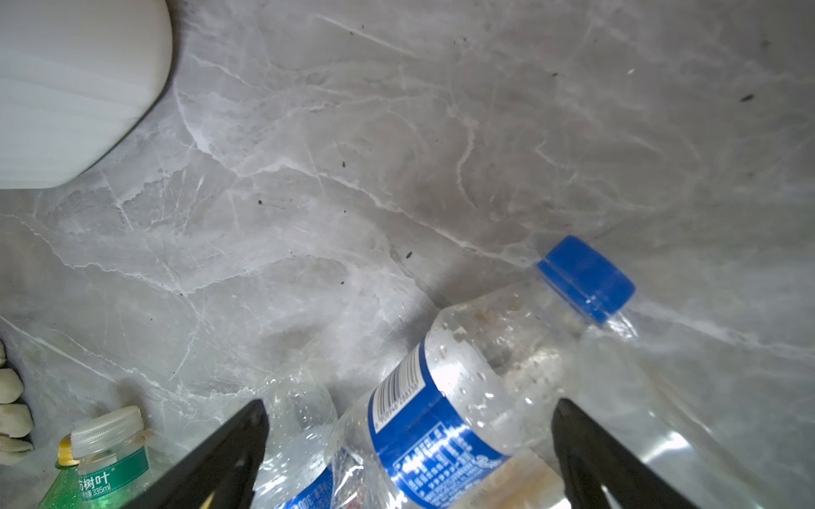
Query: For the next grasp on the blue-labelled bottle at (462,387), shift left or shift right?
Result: right
